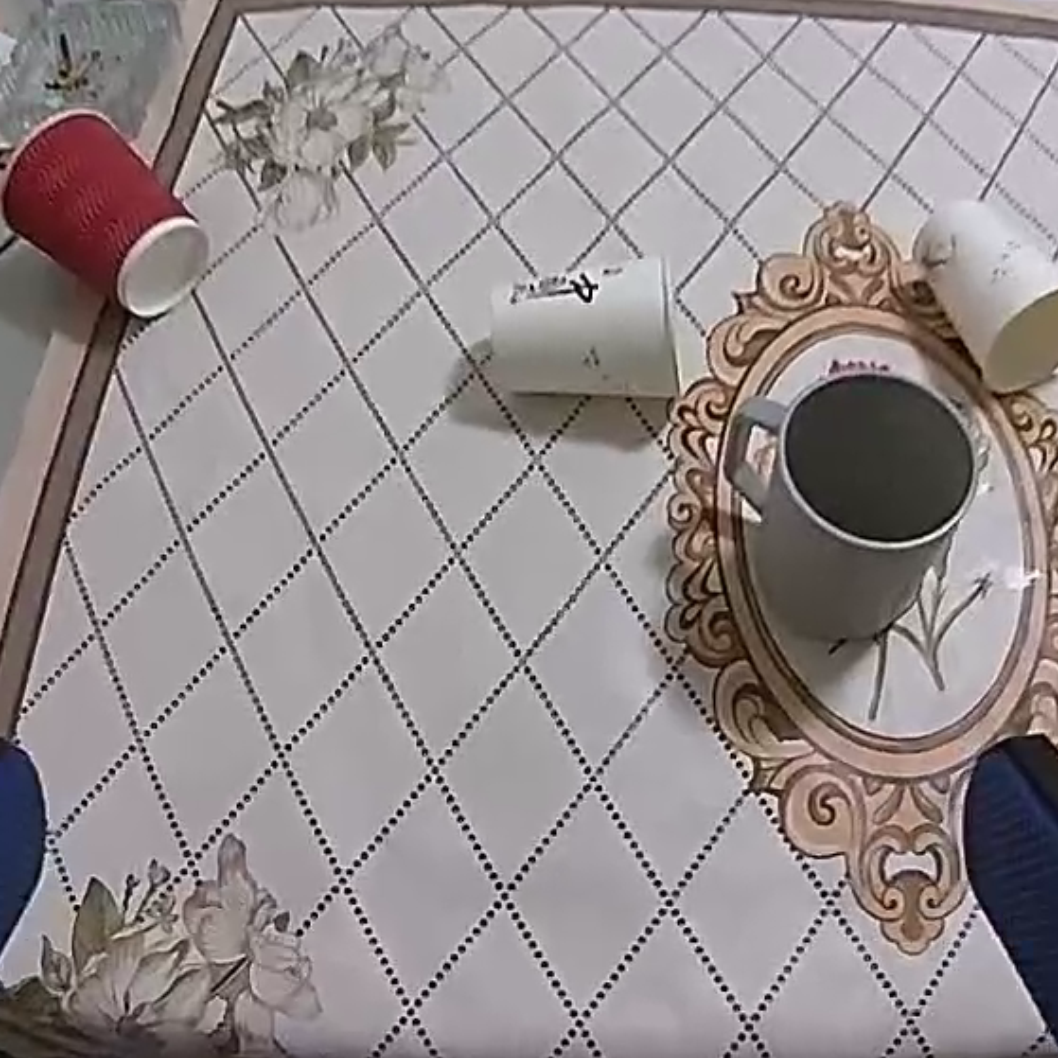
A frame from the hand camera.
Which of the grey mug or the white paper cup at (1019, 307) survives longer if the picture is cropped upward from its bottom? the white paper cup
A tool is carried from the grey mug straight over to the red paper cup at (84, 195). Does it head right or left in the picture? left
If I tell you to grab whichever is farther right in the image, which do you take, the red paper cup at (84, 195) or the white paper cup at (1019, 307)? the white paper cup
